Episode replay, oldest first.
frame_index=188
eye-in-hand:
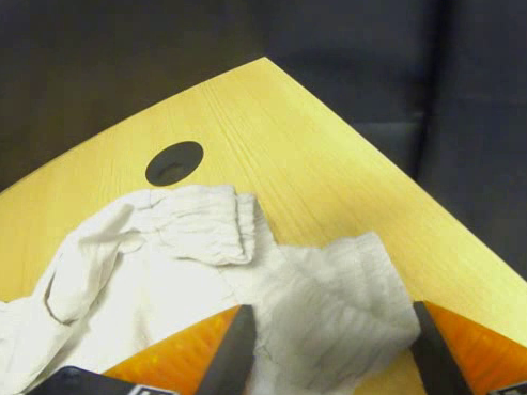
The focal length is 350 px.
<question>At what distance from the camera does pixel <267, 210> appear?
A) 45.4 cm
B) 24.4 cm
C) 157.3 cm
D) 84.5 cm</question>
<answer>B) 24.4 cm</answer>
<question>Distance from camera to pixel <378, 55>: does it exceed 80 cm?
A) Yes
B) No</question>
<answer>B) No</answer>
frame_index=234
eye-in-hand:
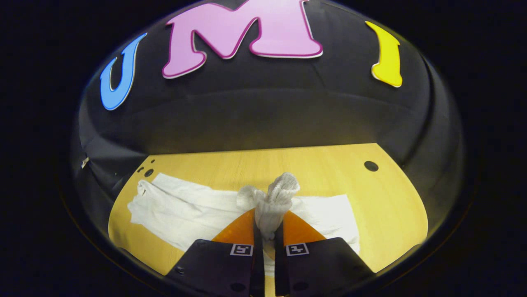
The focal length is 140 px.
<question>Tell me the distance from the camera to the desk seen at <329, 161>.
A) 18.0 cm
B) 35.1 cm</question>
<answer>B) 35.1 cm</answer>
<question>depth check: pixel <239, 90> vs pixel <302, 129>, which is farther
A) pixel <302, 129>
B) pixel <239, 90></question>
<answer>A) pixel <302, 129></answer>
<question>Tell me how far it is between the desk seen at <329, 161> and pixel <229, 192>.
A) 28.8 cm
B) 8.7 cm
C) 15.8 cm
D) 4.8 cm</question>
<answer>A) 28.8 cm</answer>
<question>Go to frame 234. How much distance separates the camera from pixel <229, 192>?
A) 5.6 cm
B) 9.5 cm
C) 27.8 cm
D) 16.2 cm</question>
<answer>C) 27.8 cm</answer>
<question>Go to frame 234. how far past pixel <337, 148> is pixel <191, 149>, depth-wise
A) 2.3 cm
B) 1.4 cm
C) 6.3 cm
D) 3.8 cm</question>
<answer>C) 6.3 cm</answer>
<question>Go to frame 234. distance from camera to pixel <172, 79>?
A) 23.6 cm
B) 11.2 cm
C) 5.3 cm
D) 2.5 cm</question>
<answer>A) 23.6 cm</answer>
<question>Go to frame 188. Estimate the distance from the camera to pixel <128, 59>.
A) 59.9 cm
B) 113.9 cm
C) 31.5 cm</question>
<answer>C) 31.5 cm</answer>
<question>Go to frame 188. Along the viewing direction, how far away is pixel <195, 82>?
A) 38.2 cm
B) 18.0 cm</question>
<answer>A) 38.2 cm</answer>
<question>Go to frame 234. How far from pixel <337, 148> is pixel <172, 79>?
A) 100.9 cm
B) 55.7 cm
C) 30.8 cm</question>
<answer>B) 55.7 cm</answer>
